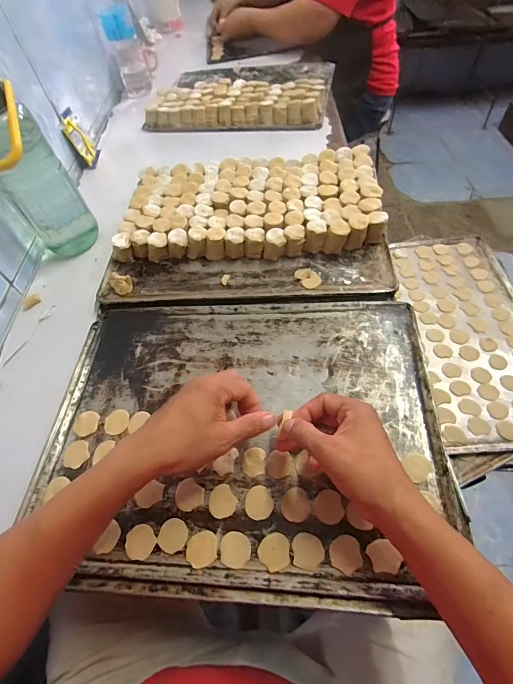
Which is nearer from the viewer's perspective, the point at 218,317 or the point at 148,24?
the point at 218,317

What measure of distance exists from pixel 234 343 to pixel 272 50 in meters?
1.081

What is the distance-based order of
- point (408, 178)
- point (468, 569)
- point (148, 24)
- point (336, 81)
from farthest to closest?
point (408, 178)
point (148, 24)
point (336, 81)
point (468, 569)

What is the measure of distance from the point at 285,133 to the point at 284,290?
493mm

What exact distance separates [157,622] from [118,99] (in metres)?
1.283

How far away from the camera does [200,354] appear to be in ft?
1.550

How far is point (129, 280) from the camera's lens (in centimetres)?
54.8

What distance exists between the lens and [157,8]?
51.40 inches

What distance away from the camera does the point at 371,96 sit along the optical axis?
1167mm

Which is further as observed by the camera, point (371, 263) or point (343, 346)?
point (371, 263)

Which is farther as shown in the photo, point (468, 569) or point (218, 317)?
point (218, 317)

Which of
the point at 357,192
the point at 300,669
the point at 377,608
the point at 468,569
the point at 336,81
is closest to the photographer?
the point at 468,569

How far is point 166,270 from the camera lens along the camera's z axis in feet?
1.873

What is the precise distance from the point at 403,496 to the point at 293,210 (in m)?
0.446

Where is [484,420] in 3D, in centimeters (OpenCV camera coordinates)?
(36.6, 12.6, 55.1)

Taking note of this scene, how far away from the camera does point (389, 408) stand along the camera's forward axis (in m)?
0.401

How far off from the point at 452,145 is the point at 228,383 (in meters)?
2.724

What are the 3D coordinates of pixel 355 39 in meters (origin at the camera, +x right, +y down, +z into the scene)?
(0.295, -0.902, 1.023)

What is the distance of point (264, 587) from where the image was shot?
315mm

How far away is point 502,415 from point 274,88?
0.883 meters

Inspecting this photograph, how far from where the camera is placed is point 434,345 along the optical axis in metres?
0.635

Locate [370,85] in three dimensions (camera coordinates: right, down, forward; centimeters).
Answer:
(38.3, -86.5, 115.7)

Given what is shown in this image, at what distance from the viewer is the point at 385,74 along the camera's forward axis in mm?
1156
